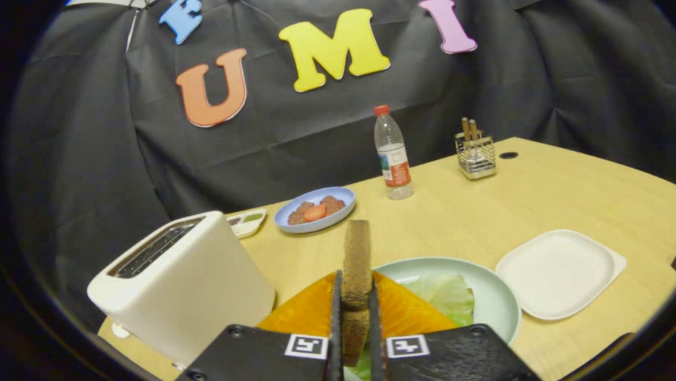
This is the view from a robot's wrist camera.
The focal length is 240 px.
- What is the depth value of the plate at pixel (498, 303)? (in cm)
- 17.1 centimeters
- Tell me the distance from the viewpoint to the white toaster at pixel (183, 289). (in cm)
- 15.3 centimeters
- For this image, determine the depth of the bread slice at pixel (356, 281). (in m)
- 0.123 meters
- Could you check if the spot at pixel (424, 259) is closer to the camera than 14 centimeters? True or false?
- false
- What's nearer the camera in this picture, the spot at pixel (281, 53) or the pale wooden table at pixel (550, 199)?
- the pale wooden table at pixel (550, 199)
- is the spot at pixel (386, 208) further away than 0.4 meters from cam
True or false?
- true
